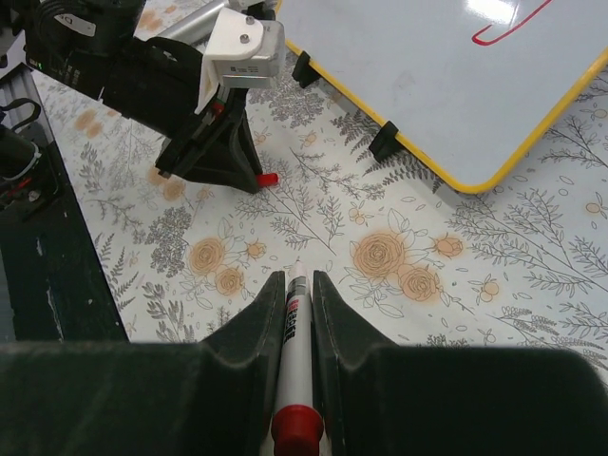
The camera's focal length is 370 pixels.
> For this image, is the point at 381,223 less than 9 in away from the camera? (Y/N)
N
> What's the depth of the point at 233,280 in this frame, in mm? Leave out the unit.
352
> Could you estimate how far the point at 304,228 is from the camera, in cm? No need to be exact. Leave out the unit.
35
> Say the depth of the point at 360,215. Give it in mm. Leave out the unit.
338
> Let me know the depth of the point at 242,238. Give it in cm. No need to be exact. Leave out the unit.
37
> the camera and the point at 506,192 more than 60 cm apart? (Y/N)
N
